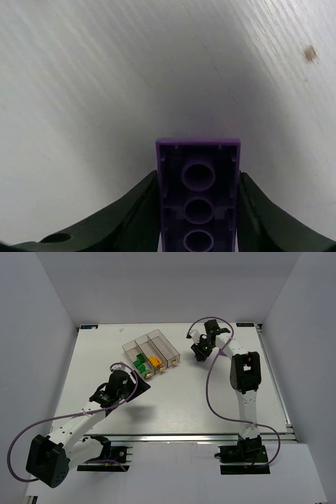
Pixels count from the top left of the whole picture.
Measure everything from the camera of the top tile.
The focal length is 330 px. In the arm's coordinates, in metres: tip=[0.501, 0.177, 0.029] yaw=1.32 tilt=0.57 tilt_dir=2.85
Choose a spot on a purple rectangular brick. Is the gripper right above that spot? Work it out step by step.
Purple rectangular brick: at (198, 204)
Going straight down, the gripper lands at: (200, 179)
Offset right in the picture ≈ 0.000 m
Offset up in the picture ≈ -0.004 m
Picture right, in the arm's axes = (cos(yaw), sin(yaw)) = (cos(1.32), sin(1.32)) = (0.248, 0.969)
Picture up, in the arm's axes = (-sin(yaw), cos(yaw)) = (-0.969, 0.248)
Move = offset right × picture right + offset up × picture up = 0.000 × (0.248, 0.969) + (-0.004) × (-0.969, 0.248) = (0.004, -0.001) m
Target = tip + move = (0.501, 0.177) + (0.004, -0.001) = (0.505, 0.176) m
Length of the move = √(0.004² + (-0.001)²) = 0.004 m
Lined up (within 0.02 m)? 0.004 < 0.02, so yes
